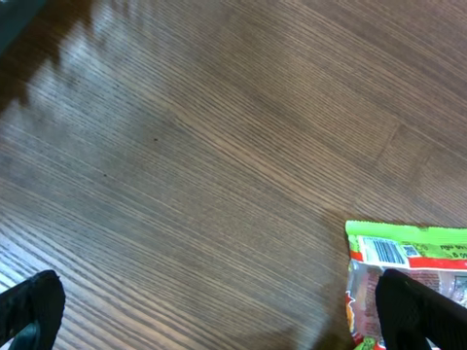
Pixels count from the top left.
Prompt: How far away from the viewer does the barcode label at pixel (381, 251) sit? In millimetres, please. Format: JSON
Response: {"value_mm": 254}

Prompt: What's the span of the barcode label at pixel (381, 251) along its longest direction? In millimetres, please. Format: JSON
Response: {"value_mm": 34}

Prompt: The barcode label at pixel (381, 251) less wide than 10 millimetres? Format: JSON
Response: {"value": false}

